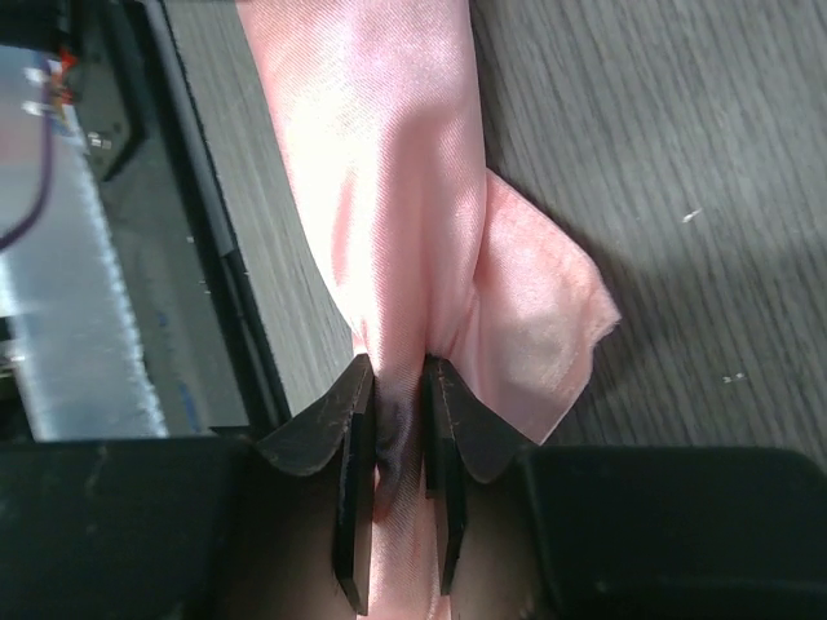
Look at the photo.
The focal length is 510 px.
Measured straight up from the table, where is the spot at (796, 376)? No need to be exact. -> 0 cm
